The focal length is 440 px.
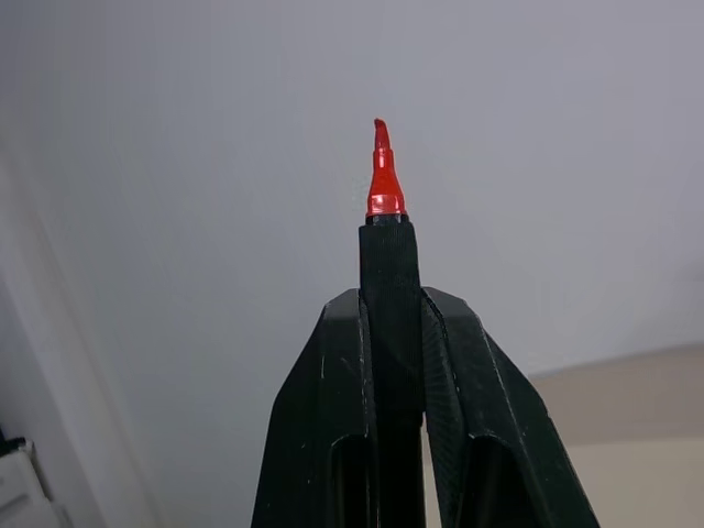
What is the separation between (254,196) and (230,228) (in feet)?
0.253

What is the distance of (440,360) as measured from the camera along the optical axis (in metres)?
0.072

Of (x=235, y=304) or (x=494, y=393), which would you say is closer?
(x=494, y=393)

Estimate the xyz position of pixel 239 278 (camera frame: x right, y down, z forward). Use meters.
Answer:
(-0.205, 0.025, 0.793)

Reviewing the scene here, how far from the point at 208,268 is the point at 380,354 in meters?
0.772

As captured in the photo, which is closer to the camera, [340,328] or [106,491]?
[340,328]

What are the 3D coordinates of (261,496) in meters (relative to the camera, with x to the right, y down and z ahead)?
(-0.012, 0.031, 0.057)

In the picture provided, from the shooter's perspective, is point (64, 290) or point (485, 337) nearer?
point (485, 337)

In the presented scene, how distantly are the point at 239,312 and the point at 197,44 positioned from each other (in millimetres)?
475

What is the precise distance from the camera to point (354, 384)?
2.59 inches

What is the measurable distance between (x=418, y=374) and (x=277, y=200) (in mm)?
683

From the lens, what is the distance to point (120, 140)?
2.654ft

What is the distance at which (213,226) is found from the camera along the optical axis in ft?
2.575

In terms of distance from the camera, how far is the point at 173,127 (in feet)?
2.519

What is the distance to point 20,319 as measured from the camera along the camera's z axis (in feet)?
2.970

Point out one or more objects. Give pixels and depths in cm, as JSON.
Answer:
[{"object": "red marker", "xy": [383, 186], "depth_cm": 10.6}]

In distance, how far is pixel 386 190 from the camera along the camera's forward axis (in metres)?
0.105

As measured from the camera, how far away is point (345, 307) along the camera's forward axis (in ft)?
0.285
